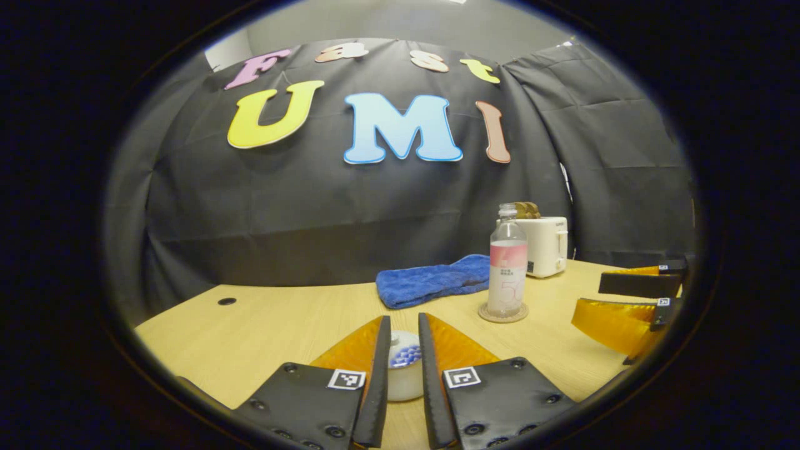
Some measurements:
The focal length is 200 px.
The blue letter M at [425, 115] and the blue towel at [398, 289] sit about 0.635 m from each other.
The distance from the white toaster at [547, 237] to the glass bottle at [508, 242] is 0.239 m.
